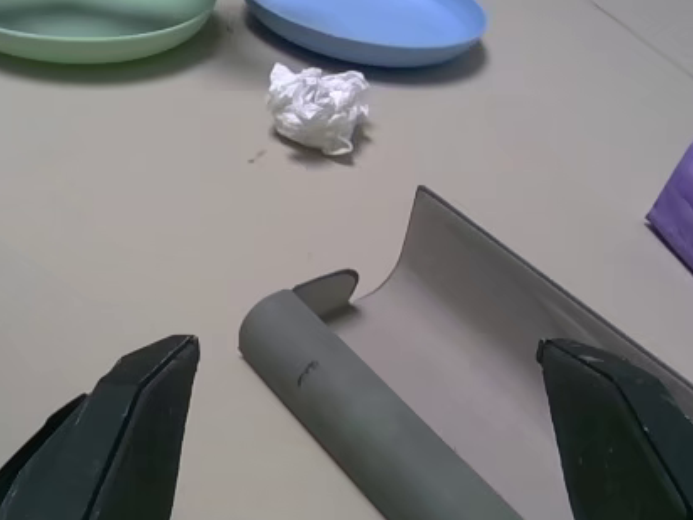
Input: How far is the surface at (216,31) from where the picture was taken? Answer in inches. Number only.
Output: 18.2
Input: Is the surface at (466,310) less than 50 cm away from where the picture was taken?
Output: yep
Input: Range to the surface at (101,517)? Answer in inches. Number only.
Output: 3.0
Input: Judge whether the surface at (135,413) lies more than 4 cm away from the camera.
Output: yep
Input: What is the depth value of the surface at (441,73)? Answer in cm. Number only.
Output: 48.3
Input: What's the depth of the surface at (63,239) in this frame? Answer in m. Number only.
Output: 0.273
